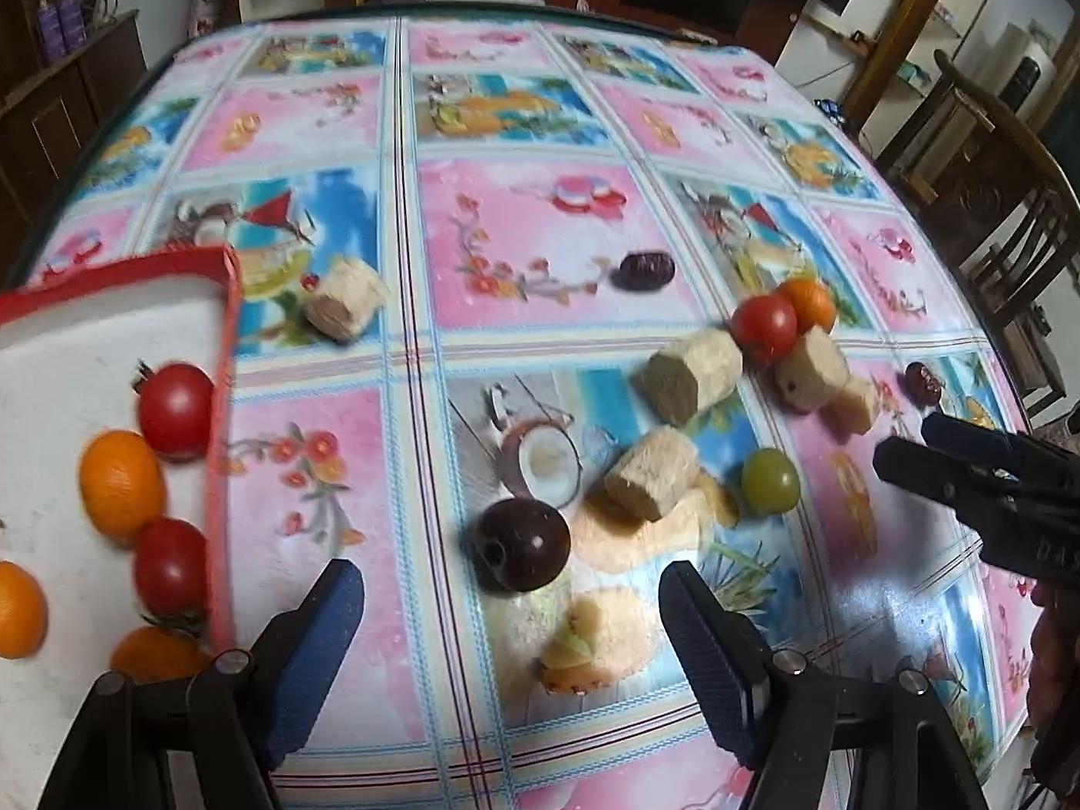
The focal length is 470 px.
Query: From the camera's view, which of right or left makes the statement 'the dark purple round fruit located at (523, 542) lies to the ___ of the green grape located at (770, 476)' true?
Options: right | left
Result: left
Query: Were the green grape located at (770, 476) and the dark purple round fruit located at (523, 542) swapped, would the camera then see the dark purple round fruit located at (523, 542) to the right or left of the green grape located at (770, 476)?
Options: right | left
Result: right
